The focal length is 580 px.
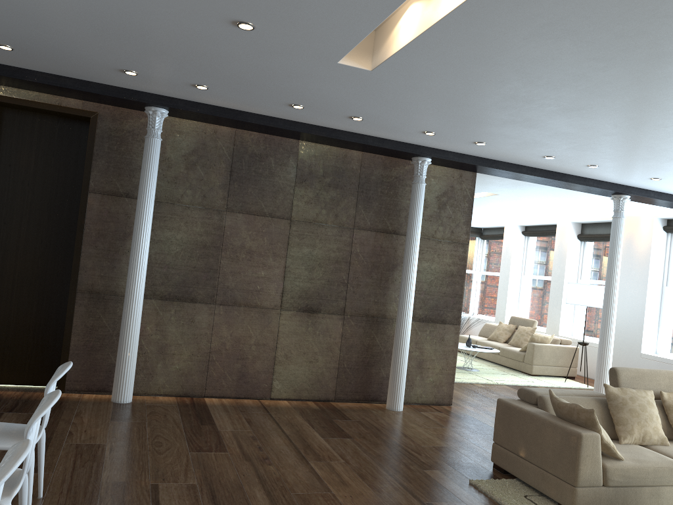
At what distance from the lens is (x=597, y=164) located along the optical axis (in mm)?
6487

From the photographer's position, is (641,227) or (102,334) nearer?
(102,334)

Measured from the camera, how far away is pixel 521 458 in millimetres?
4576

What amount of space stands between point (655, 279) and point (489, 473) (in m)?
6.82

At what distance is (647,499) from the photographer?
4222 millimetres

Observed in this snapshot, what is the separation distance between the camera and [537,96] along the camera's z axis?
14.6ft

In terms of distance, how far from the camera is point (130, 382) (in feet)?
18.6

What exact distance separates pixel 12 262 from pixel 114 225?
106 cm

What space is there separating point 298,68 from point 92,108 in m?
2.57

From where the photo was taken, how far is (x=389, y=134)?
6.17 meters

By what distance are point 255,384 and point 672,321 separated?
7.36 meters

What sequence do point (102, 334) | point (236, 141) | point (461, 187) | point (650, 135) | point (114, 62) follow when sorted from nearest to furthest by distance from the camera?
point (114, 62)
point (650, 135)
point (102, 334)
point (236, 141)
point (461, 187)

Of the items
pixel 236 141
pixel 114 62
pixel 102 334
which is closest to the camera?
pixel 114 62

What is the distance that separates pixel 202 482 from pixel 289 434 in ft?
4.59

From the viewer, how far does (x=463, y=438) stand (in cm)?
576

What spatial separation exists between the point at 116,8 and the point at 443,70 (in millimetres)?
2201

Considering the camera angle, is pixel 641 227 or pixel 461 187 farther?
pixel 641 227

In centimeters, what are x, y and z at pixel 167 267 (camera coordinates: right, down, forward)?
(-175, 16, 607)

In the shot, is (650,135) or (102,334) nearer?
(650,135)

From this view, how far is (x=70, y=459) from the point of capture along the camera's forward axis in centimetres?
407

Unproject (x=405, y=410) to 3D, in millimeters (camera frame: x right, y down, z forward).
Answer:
(785, 1806, 6660)

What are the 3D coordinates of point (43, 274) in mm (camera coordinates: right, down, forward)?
(-2965, 223, 5902)

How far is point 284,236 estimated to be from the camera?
6.46 m
